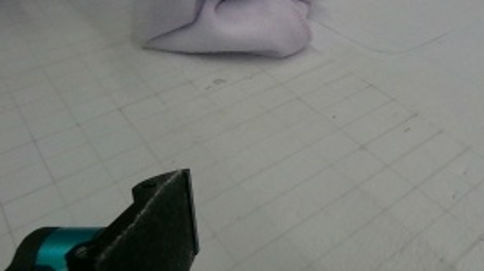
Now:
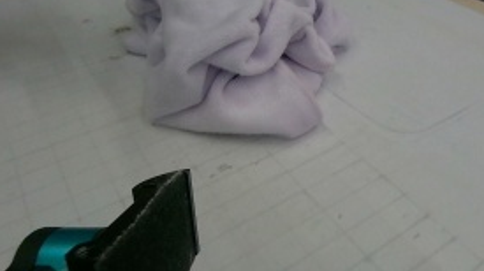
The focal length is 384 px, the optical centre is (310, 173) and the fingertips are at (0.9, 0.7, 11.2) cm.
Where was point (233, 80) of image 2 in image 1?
[224, 1]
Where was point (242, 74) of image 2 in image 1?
out of view
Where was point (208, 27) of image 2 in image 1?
out of view
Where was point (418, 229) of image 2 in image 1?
[407, 125]
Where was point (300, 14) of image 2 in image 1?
out of view
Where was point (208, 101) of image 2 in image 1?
[200, 20]
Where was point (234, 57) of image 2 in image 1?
out of view
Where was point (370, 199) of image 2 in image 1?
[361, 103]
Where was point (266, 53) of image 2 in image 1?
out of view
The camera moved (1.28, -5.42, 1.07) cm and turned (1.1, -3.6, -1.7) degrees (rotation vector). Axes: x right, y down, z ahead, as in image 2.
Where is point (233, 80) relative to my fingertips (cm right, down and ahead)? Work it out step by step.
Match in image 1: (224, 1)
Lens distortion: small
Without the rotation = (224, 1) rotated by (-1.1, 3.6, 1.7) degrees = (255, 10)
Shift in y = 10 - 80 = -70 px
Pixels from centre = 10 - 173 = -163 px
Depth = (focal length * move down - pixels from centre * move ahead) / shift = (384 * (-5.42) - (-163) * 1.07) / (-70) = (-2081.28 - (-174.41)) / (-70) = -1906.87 / (-70) = 27.2 cm
Right of the camera = (x - centre x) * depth / focal length = (233 - 310) * 27.2 / 384 = -5.5 cm
Down from the camera = (y - centre y) * depth / focal length = (80 - 173) * 27.2 / 384 = -6.6 cm
From the fingertips = (right, down, depth) - fingertips = (-5.5, -6.6, 27.2) - (0.9, 0.7, 11.2) = (-6.4, -7.3, 16.0) cm
If I closed now, would that point be between the fingertips? no
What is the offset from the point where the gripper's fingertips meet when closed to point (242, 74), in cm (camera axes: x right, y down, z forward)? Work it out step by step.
Match in image 1: out of view, so can't triangulate
Depth ≈ 26.6 cm
Right of the camera = (x - centre x) * depth / focal length = (242 - 310) * 26.6 / 384 = -4.7 cm
Down from the camera = (y - centre y) * depth / focal length = (74 - 173) * 26.6 / 384 = -6.9 cm
From the fingertips = (right, down, depth) - fingertips = (-4.7, -6.9, 26.6) - (0.9, 0.7, 11.2) = (-5.6, -7.6, 15.4) cm
If I closed now, would that point be between the fingertips? no
